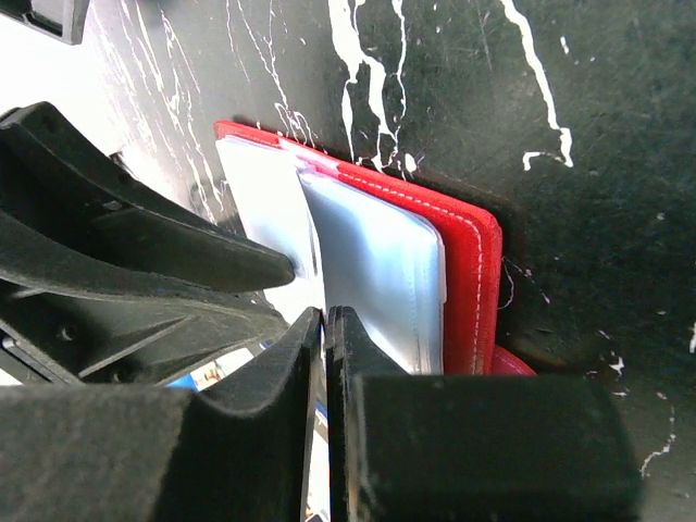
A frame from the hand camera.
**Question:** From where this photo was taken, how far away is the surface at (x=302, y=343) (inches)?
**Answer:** approx. 4.2 in

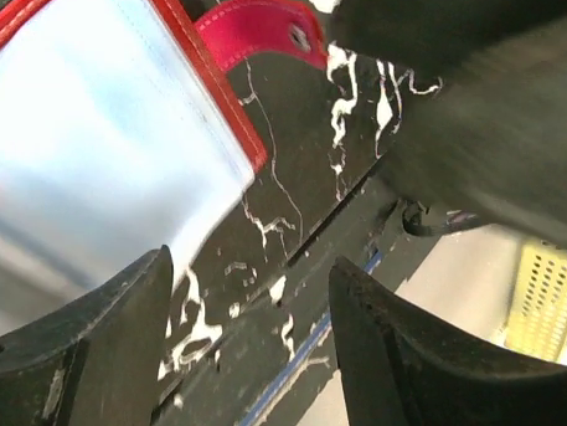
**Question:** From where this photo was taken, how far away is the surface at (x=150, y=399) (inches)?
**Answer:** approx. 4.8 in

